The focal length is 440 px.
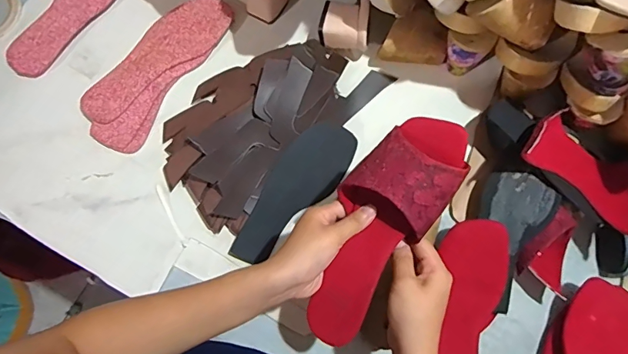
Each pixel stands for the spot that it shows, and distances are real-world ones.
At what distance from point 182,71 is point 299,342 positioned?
0.40 metres

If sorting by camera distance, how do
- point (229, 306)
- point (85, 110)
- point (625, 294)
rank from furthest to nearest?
point (85, 110)
point (625, 294)
point (229, 306)

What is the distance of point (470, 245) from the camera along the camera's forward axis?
52.0 centimetres

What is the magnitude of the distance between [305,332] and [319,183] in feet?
0.62

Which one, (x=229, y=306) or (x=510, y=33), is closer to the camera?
(x=229, y=306)

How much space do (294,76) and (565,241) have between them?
0.39 metres

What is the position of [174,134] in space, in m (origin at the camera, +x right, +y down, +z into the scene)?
(-0.188, -0.058, 0.595)

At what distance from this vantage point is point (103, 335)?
36.3 centimetres

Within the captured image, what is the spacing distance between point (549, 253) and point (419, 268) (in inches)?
8.81

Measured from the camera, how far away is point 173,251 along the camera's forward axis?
0.56 metres

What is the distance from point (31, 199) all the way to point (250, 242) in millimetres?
297

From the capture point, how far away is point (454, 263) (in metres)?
0.52

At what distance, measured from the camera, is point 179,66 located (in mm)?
618

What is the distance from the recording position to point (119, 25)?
2.090 ft

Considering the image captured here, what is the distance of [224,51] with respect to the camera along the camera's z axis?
0.64 m

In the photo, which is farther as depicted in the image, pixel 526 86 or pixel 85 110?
pixel 85 110

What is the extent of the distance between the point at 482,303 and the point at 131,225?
1.469 feet

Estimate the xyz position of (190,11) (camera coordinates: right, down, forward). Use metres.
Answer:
(-0.177, -0.237, 0.633)

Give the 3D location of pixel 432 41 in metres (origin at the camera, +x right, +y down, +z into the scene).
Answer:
(0.159, -0.180, 0.589)

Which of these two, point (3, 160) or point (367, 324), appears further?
point (3, 160)

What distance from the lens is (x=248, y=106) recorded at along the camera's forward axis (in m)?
0.55

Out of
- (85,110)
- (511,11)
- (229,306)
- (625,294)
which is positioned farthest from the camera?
(85,110)

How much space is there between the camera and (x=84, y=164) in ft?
1.95
